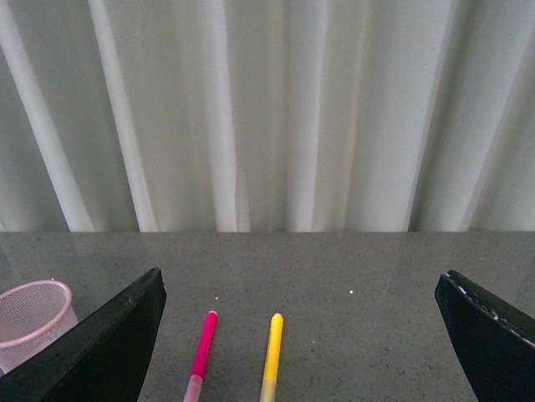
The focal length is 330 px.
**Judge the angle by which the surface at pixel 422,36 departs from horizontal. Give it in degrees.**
about 87°

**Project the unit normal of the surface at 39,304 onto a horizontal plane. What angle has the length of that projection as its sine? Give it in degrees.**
about 71°

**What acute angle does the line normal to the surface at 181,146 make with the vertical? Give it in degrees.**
about 86°

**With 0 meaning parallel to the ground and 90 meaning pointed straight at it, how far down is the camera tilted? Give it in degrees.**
about 28°

